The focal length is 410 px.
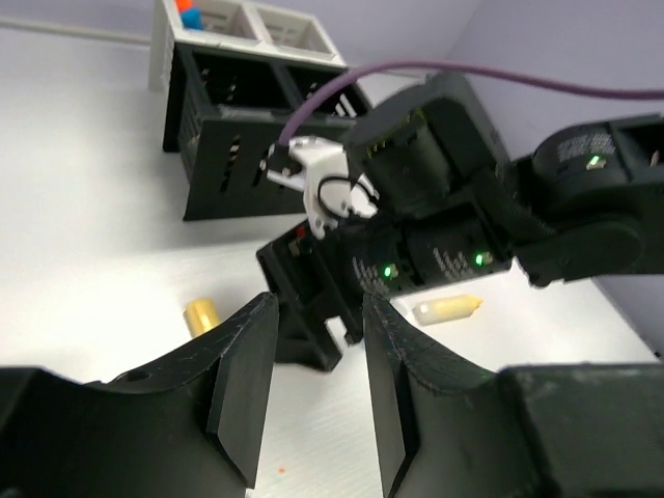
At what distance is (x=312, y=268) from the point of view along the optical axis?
0.914ft

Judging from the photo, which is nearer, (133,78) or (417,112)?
(417,112)

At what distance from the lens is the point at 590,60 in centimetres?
66.3

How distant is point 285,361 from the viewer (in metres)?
0.330

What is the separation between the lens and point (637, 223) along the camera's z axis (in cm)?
18.6

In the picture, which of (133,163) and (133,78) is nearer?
(133,163)

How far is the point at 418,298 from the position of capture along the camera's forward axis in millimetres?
474

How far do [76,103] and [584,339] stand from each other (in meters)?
0.696

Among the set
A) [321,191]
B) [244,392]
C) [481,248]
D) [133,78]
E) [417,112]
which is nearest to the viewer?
[244,392]

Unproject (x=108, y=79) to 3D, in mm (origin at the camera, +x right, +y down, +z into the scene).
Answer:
(-270, -209, 479)

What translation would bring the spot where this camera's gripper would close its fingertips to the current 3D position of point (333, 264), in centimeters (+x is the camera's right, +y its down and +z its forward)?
(0.5, -1.0, 12.3)

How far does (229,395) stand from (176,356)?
0.015m

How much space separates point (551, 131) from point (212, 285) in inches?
26.34

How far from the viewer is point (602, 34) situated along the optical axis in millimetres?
645

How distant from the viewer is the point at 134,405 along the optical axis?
4.6 centimetres

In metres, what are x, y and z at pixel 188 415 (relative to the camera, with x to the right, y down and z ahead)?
(-0.022, 0.024, 0.061)

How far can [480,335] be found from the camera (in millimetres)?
478

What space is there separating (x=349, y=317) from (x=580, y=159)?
0.165 meters

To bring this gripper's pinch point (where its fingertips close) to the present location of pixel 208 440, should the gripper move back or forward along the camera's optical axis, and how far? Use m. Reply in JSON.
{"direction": "back", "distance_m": 0.079}

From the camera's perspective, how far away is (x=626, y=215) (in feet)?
0.609

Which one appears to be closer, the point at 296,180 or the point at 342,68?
the point at 296,180

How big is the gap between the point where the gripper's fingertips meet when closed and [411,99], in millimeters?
115

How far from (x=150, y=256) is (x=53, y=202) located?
98 mm

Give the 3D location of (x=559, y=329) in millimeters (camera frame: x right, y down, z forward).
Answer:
(304, 100, 544)

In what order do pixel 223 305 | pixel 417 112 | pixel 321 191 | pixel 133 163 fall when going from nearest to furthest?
pixel 417 112 → pixel 321 191 → pixel 223 305 → pixel 133 163

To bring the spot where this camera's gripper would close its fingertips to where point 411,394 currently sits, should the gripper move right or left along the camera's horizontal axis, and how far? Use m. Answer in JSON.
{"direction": "right", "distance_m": 0.017}

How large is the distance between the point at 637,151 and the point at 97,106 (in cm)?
49.7
